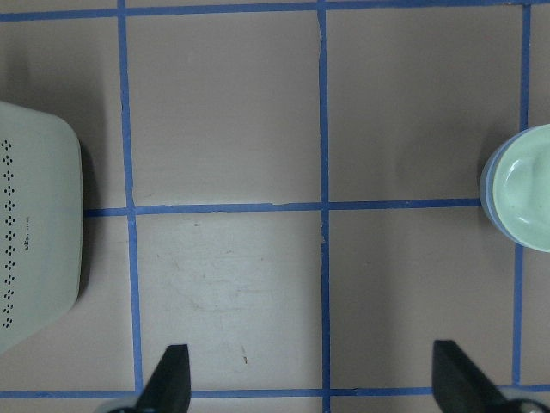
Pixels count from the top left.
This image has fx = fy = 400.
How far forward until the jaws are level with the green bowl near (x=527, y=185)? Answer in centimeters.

About 32.4 cm along the axis.

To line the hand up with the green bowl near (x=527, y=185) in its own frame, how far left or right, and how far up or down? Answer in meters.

The in-plane displacement from the gripper axis to the green bowl near (x=527, y=185) amounts to 0.283 m to the right and 0.049 m up.

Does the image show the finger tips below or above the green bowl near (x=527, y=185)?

In the image, the finger tips are below the green bowl near (x=527, y=185).

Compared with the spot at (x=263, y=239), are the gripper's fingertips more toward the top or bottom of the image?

The gripper's fingertips are nearer the bottom of the image than the spot at (x=263, y=239).

